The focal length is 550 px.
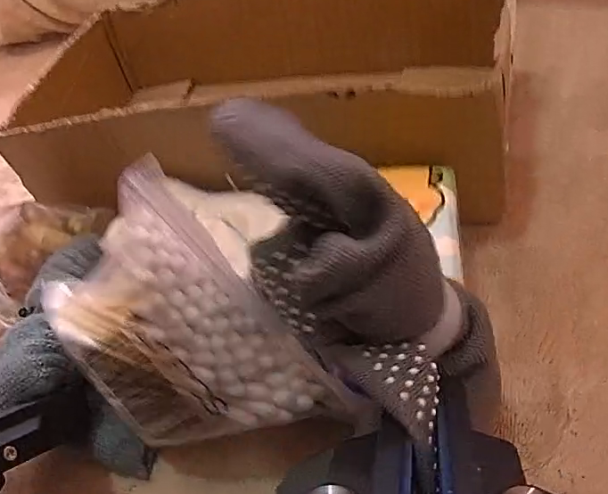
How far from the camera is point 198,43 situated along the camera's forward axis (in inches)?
12.59

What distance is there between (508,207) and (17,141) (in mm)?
237

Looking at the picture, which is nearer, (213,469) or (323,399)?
(323,399)

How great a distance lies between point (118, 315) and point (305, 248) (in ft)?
0.215

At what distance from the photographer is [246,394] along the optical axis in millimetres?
147

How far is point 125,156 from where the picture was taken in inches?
9.24

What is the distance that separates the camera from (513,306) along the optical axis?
0.180 m

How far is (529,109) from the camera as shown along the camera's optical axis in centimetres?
24.8

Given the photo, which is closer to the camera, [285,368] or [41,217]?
[285,368]

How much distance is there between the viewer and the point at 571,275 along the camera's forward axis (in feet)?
0.589

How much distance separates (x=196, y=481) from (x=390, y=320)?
0.364 feet

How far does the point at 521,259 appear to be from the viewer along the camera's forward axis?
7.55 inches

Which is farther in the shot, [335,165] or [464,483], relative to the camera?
[335,165]

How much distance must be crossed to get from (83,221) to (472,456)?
8.48 inches

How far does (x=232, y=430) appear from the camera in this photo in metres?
0.157

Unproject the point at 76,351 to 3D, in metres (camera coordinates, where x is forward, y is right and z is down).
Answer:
(0.163, -0.074, 0.032)

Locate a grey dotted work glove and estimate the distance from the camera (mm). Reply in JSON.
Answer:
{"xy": [358, 244], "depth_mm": 110}

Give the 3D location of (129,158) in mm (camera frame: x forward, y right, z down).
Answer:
(235, -79, -39)
